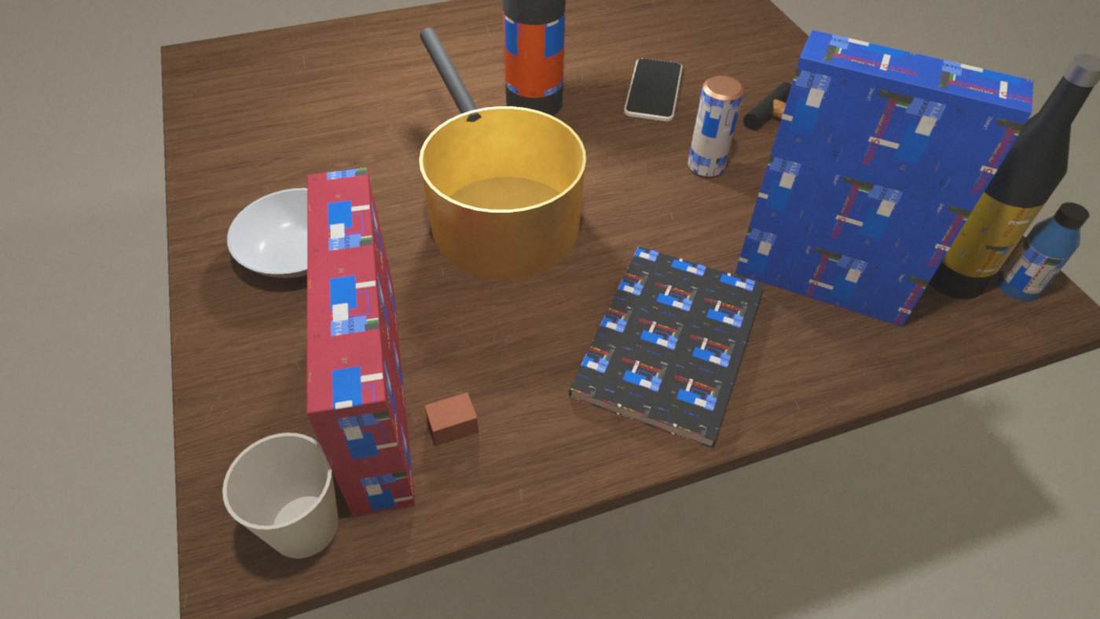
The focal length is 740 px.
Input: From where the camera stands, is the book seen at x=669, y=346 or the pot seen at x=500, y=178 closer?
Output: book
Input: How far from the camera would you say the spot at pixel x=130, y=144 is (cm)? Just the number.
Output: 227.7
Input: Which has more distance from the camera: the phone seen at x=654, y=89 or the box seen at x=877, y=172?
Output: phone
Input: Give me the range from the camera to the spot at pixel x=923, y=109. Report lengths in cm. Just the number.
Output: 68.7
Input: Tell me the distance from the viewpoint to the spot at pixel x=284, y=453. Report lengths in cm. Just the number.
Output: 68.1
